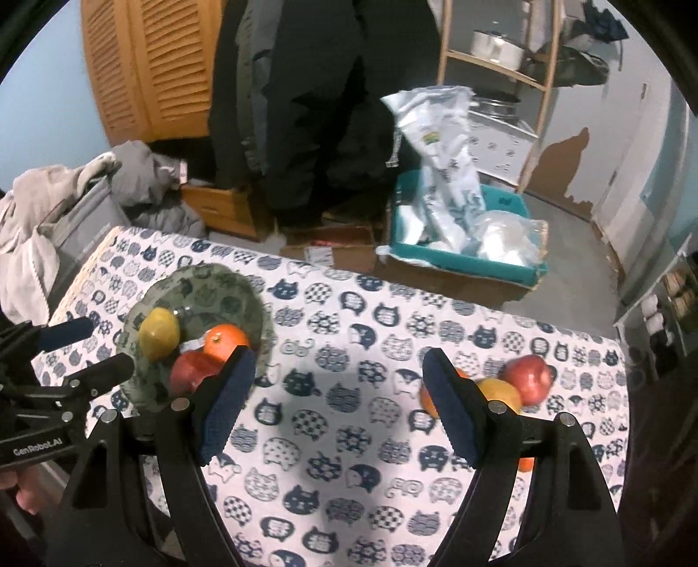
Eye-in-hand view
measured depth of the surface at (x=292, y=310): 37.0 cm
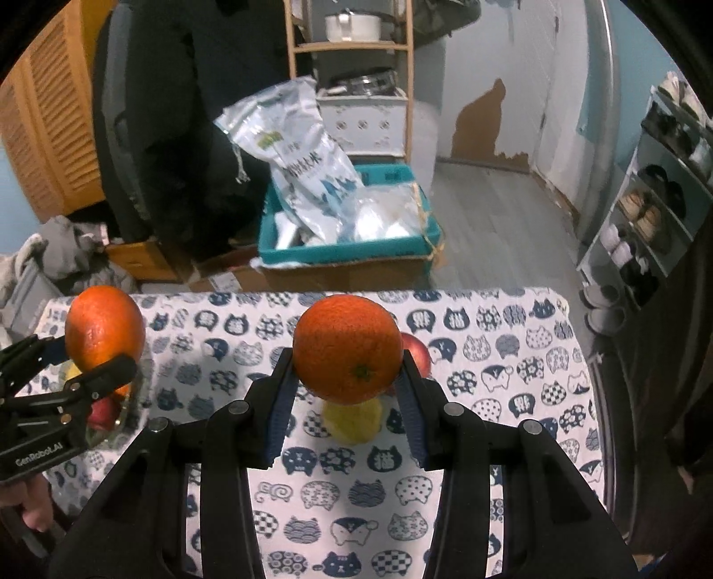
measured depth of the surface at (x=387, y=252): 51.4 cm
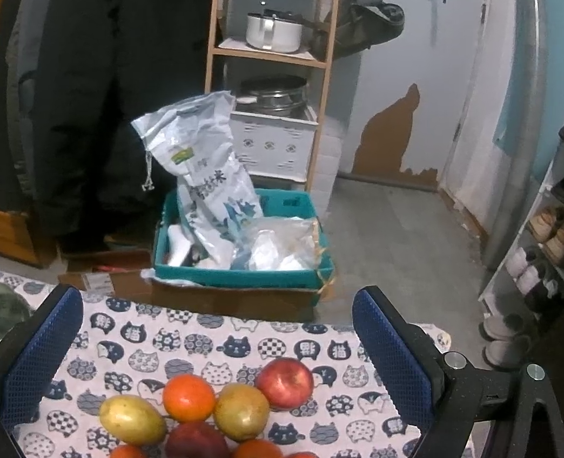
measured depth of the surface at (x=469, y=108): 155.5 cm
